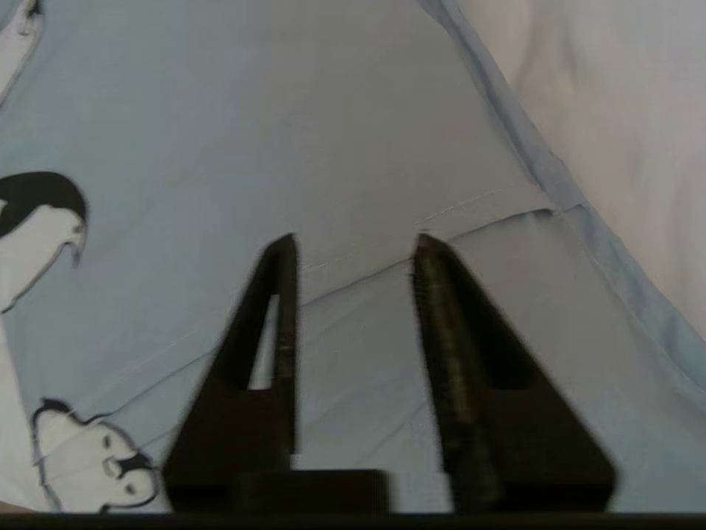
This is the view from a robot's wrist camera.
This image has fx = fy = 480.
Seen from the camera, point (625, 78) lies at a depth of 25.7 cm.
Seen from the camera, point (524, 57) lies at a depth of 27.9 cm.
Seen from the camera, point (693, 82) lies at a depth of 24.4 cm.
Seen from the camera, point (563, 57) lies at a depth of 27.1 cm.
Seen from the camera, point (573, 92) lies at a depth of 26.7 cm.
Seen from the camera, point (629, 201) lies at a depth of 25.0 cm.
